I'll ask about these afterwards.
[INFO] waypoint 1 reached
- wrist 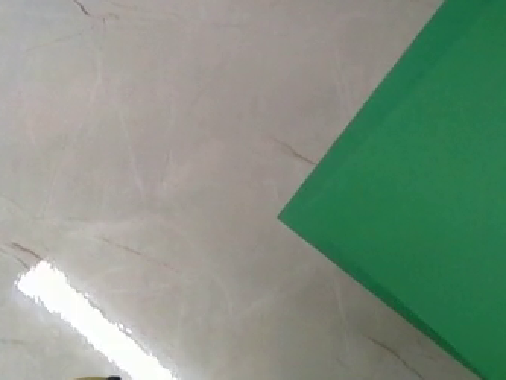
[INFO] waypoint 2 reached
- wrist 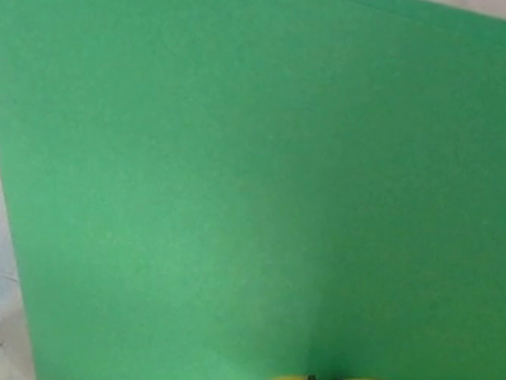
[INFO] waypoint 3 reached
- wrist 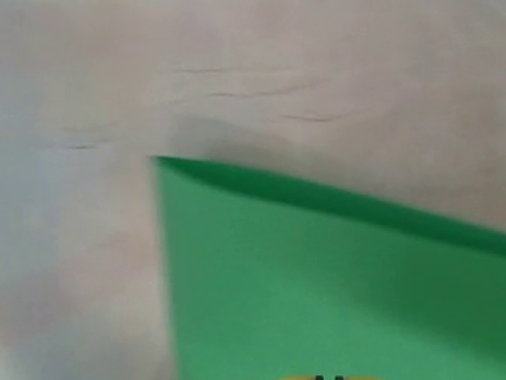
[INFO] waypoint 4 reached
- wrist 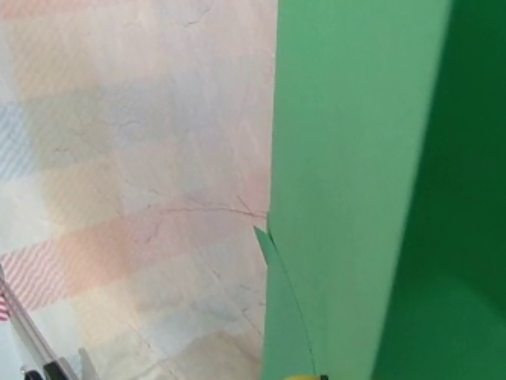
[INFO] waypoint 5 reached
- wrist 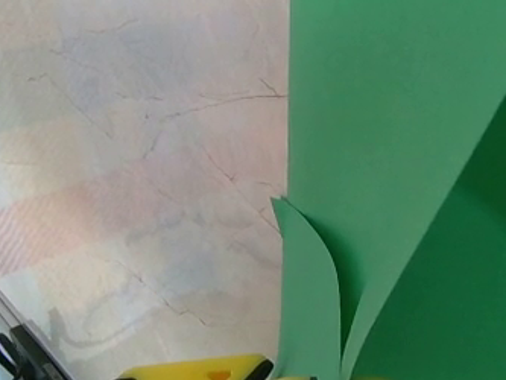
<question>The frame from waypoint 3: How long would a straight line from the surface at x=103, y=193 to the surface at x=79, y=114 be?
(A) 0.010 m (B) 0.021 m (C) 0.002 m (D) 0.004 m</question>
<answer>(B) 0.021 m</answer>
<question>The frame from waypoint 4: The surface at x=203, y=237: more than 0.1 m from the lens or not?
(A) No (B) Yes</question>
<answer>(B) Yes</answer>
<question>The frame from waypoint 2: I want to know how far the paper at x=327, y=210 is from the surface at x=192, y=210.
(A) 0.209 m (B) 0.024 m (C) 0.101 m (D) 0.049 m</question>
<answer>(B) 0.024 m</answer>
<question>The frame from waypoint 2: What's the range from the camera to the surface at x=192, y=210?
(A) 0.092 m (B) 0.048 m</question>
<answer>(A) 0.092 m</answer>
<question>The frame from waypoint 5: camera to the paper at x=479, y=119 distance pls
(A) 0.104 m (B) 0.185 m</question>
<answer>(A) 0.104 m</answer>
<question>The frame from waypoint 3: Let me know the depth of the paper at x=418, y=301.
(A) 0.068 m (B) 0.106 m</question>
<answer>(B) 0.106 m</answer>
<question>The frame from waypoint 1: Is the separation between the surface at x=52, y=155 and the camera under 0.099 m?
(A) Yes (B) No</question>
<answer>(B) No</answer>
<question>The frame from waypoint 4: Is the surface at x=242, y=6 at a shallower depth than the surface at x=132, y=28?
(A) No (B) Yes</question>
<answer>(B) Yes</answer>
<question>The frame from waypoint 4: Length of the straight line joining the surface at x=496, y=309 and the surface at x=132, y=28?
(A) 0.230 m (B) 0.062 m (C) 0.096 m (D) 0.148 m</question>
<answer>(D) 0.148 m</answer>
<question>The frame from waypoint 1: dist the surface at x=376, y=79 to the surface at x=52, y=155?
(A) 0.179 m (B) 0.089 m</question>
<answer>(B) 0.089 m</answer>
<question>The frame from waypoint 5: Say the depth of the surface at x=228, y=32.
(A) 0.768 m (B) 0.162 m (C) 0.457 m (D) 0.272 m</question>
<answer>(B) 0.162 m</answer>
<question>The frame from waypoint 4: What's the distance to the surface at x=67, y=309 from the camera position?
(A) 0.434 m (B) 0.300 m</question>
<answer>(A) 0.434 m</answer>
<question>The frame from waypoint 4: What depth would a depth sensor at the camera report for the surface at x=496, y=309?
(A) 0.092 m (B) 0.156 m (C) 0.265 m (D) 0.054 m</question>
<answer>(A) 0.092 m</answer>
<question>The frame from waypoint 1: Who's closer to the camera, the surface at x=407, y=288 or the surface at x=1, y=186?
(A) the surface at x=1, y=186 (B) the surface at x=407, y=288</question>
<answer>(B) the surface at x=407, y=288</answer>
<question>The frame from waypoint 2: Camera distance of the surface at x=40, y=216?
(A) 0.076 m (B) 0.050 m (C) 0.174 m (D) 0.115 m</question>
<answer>(D) 0.115 m</answer>
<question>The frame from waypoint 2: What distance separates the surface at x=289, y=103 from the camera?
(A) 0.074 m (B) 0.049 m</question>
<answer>(A) 0.074 m</answer>
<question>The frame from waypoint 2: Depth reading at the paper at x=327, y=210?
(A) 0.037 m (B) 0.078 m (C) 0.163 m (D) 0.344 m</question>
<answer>(B) 0.078 m</answer>
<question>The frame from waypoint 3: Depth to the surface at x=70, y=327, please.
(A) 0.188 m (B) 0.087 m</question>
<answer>(A) 0.188 m</answer>
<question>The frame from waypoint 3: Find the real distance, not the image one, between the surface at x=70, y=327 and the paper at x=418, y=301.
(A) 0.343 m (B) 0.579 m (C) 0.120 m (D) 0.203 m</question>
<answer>(C) 0.120 m</answer>
